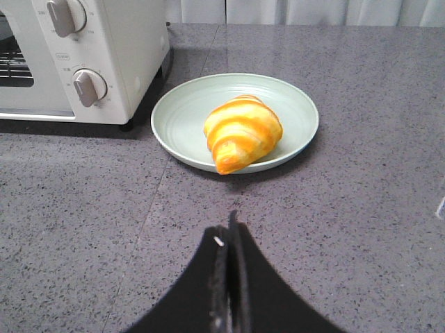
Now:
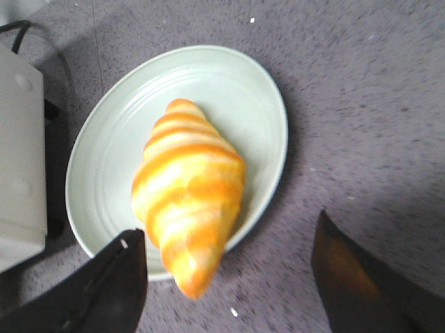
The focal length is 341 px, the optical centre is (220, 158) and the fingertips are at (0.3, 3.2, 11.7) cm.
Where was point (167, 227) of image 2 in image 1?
[229, 131]
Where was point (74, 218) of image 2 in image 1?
[154, 121]
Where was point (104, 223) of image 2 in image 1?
[167, 137]
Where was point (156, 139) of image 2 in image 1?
[239, 98]
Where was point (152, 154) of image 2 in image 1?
[236, 100]
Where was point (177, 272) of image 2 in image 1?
[222, 152]
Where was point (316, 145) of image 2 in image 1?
[323, 158]
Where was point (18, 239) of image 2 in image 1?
[123, 105]
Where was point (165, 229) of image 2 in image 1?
[227, 131]
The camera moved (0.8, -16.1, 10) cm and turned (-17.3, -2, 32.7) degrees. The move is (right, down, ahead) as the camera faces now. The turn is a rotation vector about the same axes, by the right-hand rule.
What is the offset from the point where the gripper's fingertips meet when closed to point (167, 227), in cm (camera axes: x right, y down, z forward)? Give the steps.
In image 1: (229, 131)
Lens distortion: small
With the camera's turn undone = (229, 131) rotated by (17.3, 2, -32.7) degrees = (194, 23)
Disparity in y = 23 − 227 = -204 px
Pixels from centre = 23 − 158 = -135 px
Depth = (focal length × move down − pixels from centre × move ahead) ÷ disparity = (341 × (-16.1) − (-135) × 10) ÷ (-204) = (-5490.1 − (-1350)) ÷ (-204) = -4140.1 ÷ (-204) = 20.3 cm
Right of the camera = (x − centre x) × depth ÷ focal length = (167 − 220) × 20.3 ÷ 341 = -3.2 cm
Down from the camera = (y − centre y) × depth ÷ focal length = (227 − 158) × 20.3 ÷ 341 = 4.1 cm
Offset = (right, down, depth) − fingertips = (-3.2, 4.1, 20.3) − (0.3, 3.2, 11.7) = (-3.5, 0.9, 8.6) cm
Between the fingers? no
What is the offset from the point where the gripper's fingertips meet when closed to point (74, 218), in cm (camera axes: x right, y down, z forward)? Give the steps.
In image 1: (154, 121)
Lens distortion: small
With the camera's turn undone = (154, 121) rotated by (17.3, 2, -32.7) degrees = (122, 59)
Disparity in y = 59 − 218 = -159 px
Pixels from centre = 59 − 158 = -99 px
Depth = (focal length × move down − pixels from centre × move ahead) ÷ disparity = (341 × (-16.1) − (-99) × 10) ÷ (-159) = (-5490.1 − (-990)) ÷ (-159) = -4500.1 ÷ (-159) = 28.3 cm
Right of the camera = (x − centre x) × depth ÷ focal length = (74 − 220) × 28.3 ÷ 341 = -12.1 cm
Down from the camera = (y − centre y) × depth ÷ focal length = (218 − 158) × 28.3 ÷ 341 = 5.0 cm
Offset = (right, down, depth) − fingertips = (-12.1, 5.0, 28.3) − (0.3, 3.2, 11.7) = (-12.4, 1.8, 16.6) cm
Between the fingers? no
